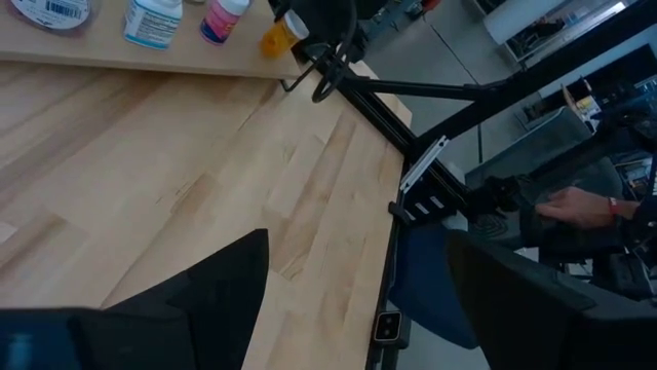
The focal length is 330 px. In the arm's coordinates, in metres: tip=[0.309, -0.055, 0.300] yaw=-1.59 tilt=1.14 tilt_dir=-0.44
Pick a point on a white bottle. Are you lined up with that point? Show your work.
White bottle: pixel (154, 15)
Spot straight below the gripper: (115, 358)
Error right in the image ≈ -0.099 m (as if seen from straight overhead; perspective puts the point's pixel right of the landing spot)
Error up in the image ≈ 0.319 m
Image right, in the arm's axes = (cos(yaw), sin(yaw)) = (cos(-1.59), sin(-1.59)) = (-0.019, -1.000)
Image up, in the arm's axes = (-sin(yaw), cos(yaw)) = (1.000, -0.019)
Move = error right × image right + error up × image up = -0.099 × (-0.019, -1.000) + 0.319 × (1.000, -0.019) = (0.321, 0.093) m
Goal = tip + move = (0.309, -0.055) + (0.321, 0.093) = (0.630, 0.038) m
Length of the move = √(0.321² + 0.093²) = 0.334 m
Lined up (within 0.02 m)? 0.334 ≥ 0.02, so no
